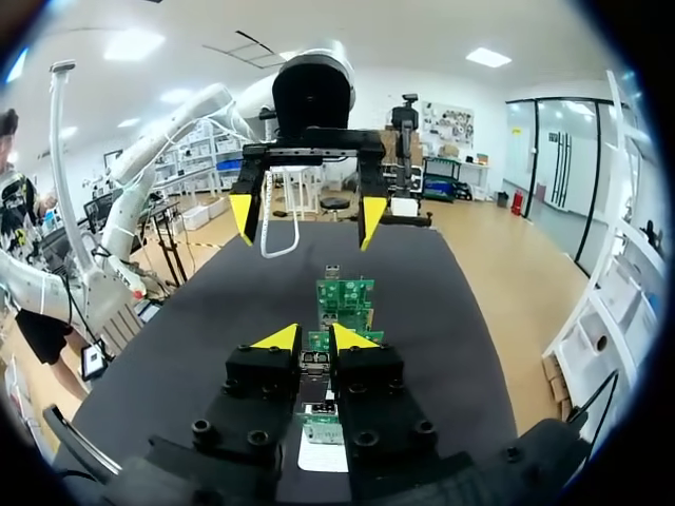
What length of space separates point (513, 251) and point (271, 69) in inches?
200.07

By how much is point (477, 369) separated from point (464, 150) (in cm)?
484.5

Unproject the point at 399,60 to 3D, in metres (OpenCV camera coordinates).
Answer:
(1.497, -3.624, 3.044)

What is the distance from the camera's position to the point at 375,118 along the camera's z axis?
3.782m

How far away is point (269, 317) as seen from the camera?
15.44 inches

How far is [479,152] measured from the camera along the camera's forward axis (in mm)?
3549

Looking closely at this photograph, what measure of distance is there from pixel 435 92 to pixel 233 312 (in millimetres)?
4892

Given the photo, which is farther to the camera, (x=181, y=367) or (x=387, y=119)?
(x=387, y=119)

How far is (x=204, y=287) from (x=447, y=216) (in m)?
3.244

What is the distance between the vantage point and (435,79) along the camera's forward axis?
3.086 meters

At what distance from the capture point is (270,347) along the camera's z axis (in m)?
0.095

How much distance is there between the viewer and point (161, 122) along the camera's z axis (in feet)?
1.634

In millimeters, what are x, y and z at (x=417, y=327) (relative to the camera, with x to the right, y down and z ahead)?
(168, 146, 353)

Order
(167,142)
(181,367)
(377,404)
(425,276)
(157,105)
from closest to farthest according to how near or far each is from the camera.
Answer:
1. (377,404)
2. (181,367)
3. (425,276)
4. (167,142)
5. (157,105)

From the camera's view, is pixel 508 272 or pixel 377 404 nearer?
pixel 377 404

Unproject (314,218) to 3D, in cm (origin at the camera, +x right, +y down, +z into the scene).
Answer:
(-10.5, -35.3, 294.5)

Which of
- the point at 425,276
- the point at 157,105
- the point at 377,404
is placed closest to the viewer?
the point at 377,404

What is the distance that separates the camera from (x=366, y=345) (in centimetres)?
10.1

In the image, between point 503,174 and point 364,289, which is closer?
point 364,289

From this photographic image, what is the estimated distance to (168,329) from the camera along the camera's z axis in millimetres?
342

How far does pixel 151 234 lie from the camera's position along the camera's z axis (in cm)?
284.5

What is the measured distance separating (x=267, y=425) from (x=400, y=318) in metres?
0.367

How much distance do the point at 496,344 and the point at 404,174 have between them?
206.1 centimetres
